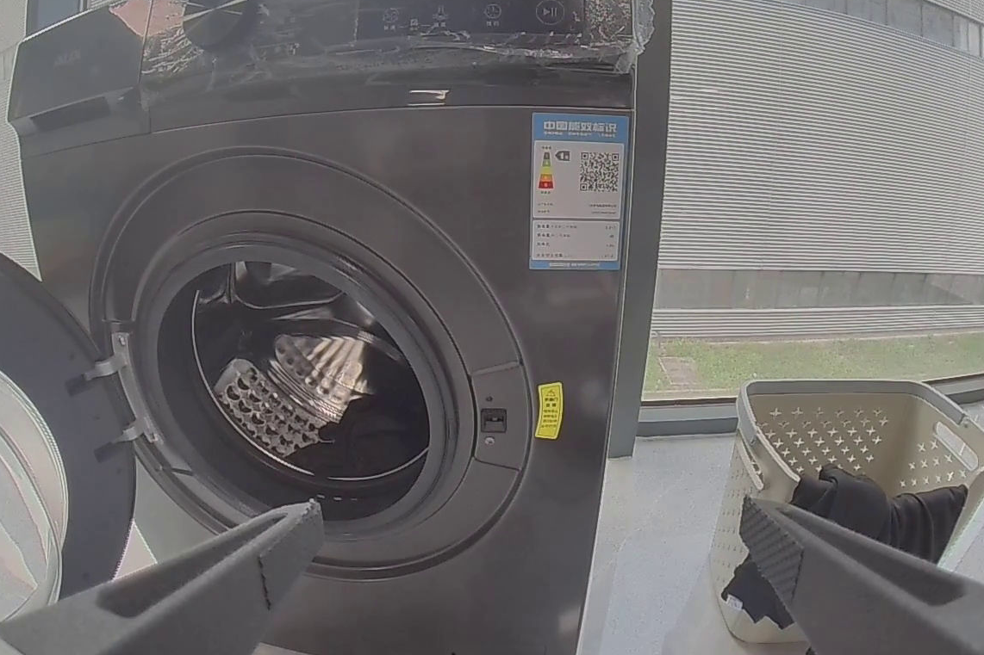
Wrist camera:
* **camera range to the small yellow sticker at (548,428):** 14.5 inches
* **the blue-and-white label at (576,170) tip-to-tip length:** 4.3 inches
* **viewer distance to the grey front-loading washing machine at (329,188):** 12.2 inches
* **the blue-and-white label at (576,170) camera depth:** 12.0 inches
